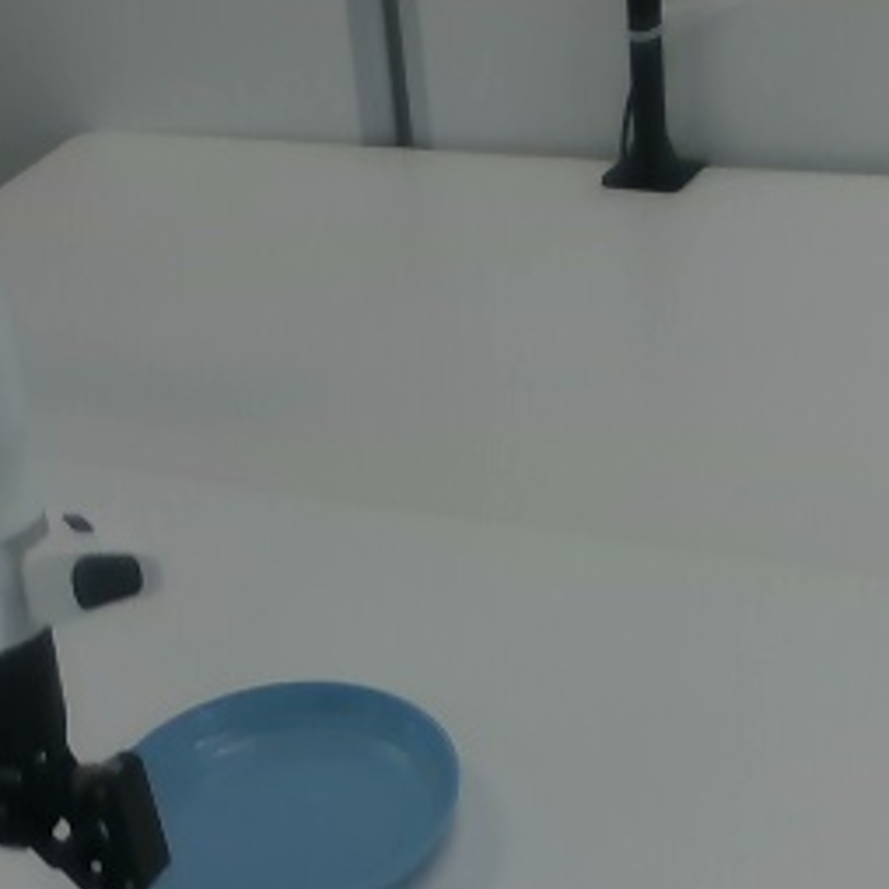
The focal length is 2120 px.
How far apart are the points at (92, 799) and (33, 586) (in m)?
0.10
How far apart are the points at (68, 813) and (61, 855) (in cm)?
3.1
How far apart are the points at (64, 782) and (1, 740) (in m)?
0.04
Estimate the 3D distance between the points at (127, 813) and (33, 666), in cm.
7.7
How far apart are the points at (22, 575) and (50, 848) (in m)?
0.13
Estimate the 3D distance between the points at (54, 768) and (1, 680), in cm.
5.3
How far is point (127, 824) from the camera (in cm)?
92.8
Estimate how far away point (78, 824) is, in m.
0.96
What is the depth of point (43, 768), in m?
0.93
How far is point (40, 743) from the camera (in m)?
0.92
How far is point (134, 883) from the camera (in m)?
0.94
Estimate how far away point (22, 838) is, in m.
0.94
